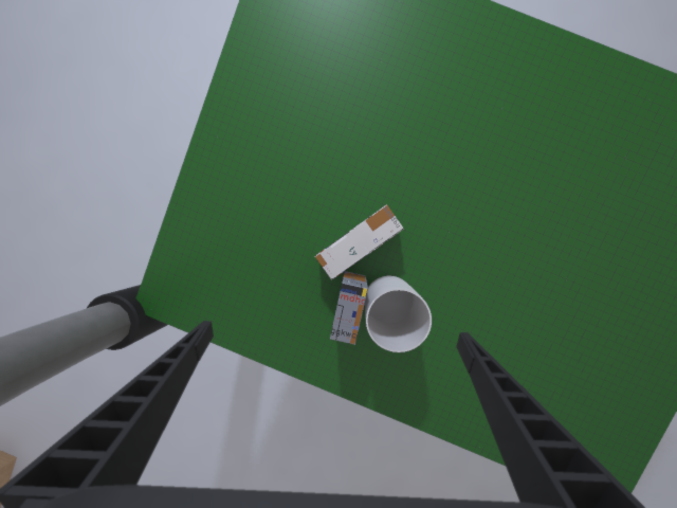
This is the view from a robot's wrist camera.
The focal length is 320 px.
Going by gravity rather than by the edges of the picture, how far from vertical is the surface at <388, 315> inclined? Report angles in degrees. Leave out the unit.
90

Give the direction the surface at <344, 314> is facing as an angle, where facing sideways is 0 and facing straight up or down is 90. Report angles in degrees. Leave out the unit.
90

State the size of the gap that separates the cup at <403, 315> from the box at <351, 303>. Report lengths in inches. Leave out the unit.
0.2

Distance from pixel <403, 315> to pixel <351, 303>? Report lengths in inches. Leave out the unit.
5.2

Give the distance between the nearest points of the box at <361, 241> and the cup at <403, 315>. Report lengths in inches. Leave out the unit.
1.7

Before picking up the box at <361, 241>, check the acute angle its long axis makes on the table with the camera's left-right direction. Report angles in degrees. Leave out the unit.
36

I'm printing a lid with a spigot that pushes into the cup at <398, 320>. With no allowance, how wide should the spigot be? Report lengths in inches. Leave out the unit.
2.9

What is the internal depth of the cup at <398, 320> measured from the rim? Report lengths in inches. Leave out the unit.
4.1

